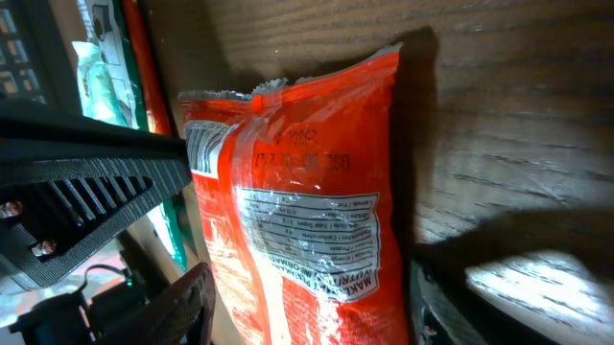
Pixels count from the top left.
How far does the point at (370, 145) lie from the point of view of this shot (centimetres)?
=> About 7.2 cm.
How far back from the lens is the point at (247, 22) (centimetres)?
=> The point at (247, 22) sits about 11.7 cm away.
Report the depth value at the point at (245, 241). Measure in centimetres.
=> Looks like 10.1 cm.
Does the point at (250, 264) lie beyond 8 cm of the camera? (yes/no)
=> yes
